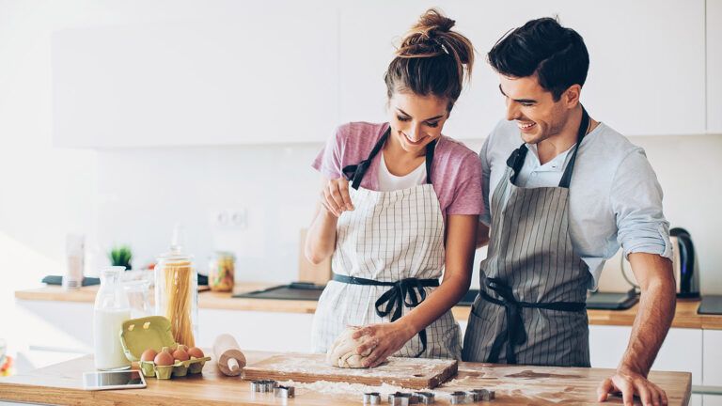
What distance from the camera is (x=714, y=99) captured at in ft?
9.45

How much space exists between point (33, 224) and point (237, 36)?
1.64 metres

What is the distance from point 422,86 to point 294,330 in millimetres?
1508

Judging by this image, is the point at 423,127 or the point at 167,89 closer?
the point at 423,127

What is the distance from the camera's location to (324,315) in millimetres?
2109

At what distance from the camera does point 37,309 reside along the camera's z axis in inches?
142

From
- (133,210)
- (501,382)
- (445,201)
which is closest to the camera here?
(501,382)

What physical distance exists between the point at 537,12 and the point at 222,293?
169 cm

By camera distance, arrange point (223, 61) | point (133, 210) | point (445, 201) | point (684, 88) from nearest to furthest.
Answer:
point (445, 201) → point (684, 88) → point (223, 61) → point (133, 210)

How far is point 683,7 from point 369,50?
114 centimetres

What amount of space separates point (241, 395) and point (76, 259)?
2.27 meters

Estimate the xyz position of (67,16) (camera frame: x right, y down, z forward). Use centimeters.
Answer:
(-145, -92, 415)

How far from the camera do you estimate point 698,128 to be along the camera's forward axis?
2902mm

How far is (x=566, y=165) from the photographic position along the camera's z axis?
78.5 inches

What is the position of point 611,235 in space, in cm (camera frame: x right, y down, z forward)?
(58, 8, 195)

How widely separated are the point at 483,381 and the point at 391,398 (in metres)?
0.27

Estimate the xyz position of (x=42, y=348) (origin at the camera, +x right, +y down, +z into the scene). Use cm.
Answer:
(-137, 62, 360)

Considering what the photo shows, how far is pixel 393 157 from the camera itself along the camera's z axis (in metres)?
2.13

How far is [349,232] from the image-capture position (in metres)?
2.10

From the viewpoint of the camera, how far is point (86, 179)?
13.8 ft

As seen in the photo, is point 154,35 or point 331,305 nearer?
point 331,305

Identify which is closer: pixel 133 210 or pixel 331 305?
pixel 331 305

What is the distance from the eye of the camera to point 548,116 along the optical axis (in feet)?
6.38
